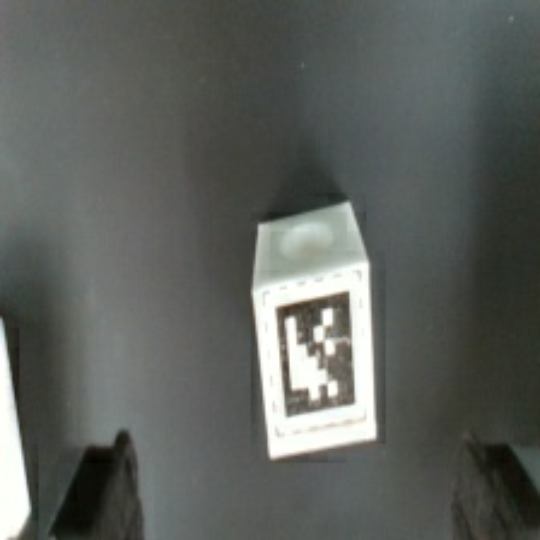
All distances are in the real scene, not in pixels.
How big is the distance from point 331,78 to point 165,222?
0.06 meters

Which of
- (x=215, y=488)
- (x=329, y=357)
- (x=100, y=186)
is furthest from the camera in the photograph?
(x=215, y=488)

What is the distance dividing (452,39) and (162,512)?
5.53 inches

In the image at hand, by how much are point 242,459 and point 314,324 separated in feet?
0.20

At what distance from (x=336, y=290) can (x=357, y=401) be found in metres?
0.02

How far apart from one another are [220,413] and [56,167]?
7.3cm

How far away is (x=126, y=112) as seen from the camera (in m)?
0.12

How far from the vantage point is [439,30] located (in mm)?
113

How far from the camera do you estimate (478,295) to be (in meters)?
0.13

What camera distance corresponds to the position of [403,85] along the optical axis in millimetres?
117

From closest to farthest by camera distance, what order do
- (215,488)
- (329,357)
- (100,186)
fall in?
(329,357) < (100,186) < (215,488)

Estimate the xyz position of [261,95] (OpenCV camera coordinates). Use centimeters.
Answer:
(-0.4, -3.0, 11.9)

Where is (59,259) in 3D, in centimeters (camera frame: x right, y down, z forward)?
(-7.4, -0.1, 13.2)

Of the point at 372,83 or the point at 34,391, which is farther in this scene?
the point at 34,391

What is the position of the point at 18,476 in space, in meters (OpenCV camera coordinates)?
(-0.097, 0.045, 0.145)

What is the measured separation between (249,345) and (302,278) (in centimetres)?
4.4

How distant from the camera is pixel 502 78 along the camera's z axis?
4.54 inches

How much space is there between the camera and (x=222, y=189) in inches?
4.92

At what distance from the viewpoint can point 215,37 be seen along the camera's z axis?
0.12 meters

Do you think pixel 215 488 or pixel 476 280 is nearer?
pixel 476 280

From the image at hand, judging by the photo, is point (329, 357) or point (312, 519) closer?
point (329, 357)

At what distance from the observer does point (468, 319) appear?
13.2 centimetres

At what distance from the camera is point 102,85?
0.12 metres
